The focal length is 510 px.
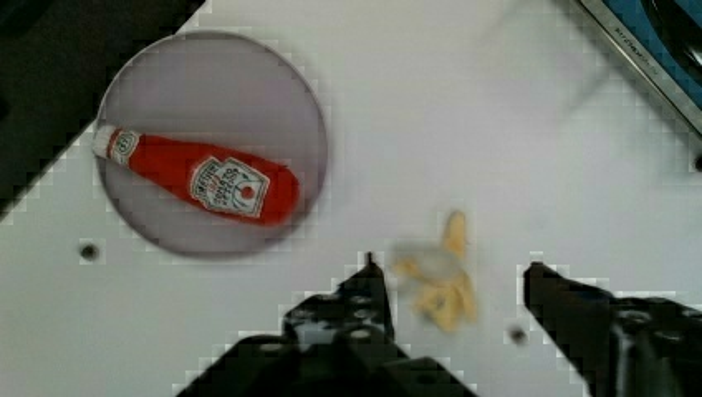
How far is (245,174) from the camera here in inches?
19.68

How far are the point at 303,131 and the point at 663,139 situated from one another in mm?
400

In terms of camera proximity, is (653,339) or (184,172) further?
(184,172)

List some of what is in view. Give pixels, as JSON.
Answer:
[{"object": "table", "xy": [497, 149]}, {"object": "banana", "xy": [439, 280]}]

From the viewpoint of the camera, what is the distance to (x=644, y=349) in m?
0.111

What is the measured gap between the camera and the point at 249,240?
548 millimetres

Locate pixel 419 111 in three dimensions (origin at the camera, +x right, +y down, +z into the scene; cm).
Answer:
(6.7, -9.1, 57.2)

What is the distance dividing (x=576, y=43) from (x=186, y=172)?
0.445 m

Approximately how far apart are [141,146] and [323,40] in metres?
0.225

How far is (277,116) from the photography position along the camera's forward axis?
55.7 cm

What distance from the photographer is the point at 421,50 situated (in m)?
0.575

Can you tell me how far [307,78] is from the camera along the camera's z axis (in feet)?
1.871

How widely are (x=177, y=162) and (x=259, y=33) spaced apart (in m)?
0.175

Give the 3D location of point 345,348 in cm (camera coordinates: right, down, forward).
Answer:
(-0.3, 3.1, 10.2)

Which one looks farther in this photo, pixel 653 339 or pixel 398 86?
pixel 398 86

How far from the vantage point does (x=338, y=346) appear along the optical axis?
0.104 m

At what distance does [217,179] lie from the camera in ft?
1.636
